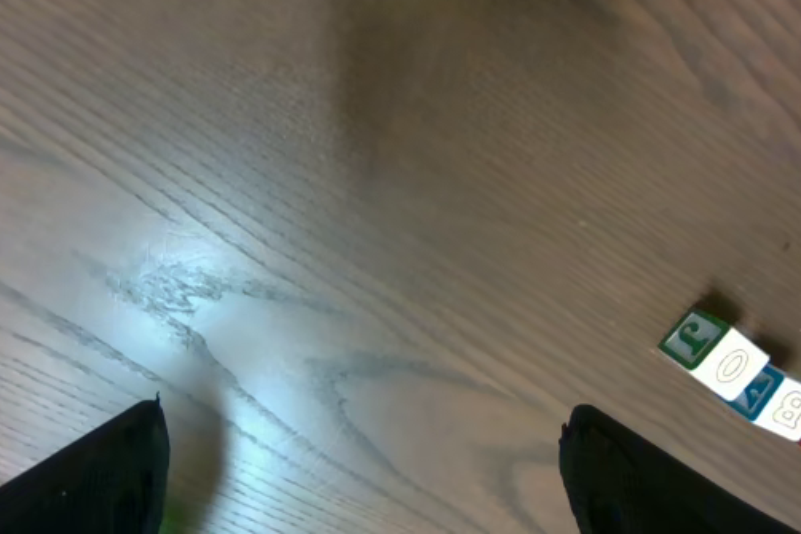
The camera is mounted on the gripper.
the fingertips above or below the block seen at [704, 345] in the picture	Below
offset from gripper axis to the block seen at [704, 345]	Right: 17.1 cm / down: 8.6 cm
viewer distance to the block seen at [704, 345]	25.9 cm
